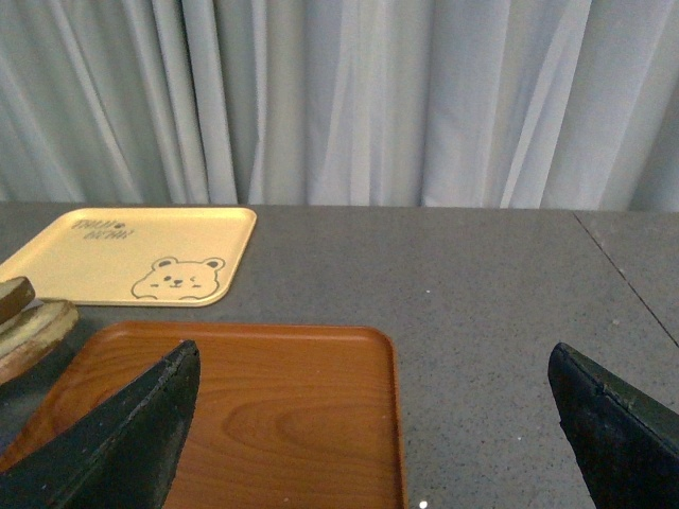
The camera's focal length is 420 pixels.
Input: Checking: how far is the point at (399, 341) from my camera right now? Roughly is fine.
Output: Close to 44 cm.
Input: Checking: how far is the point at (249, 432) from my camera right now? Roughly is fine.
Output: Close to 35 cm.
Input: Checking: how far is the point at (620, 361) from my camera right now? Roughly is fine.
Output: Close to 41 cm.
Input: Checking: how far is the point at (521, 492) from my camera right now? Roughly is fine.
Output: Close to 31 cm.
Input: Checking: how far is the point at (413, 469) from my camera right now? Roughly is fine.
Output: Close to 32 cm.
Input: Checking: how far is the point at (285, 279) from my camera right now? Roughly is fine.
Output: Close to 53 cm.
